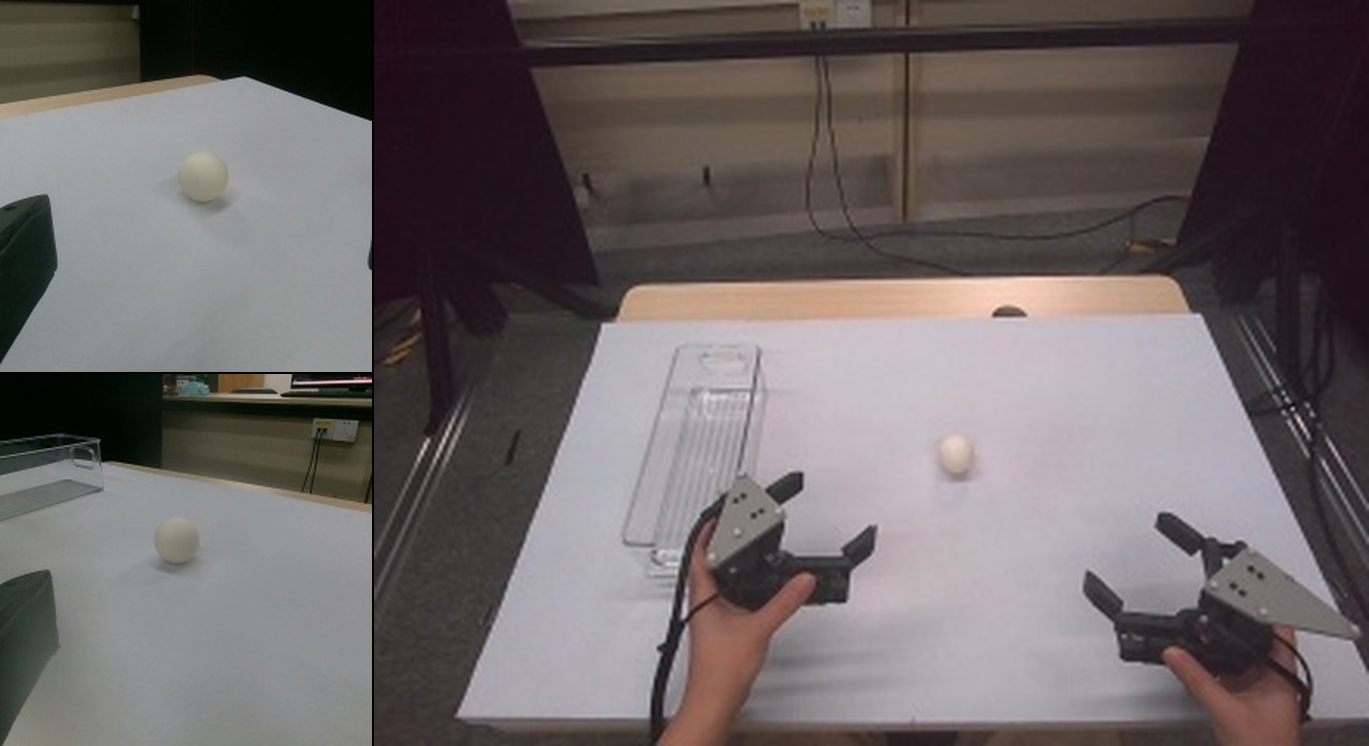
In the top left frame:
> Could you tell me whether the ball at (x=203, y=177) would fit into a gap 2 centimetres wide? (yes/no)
no
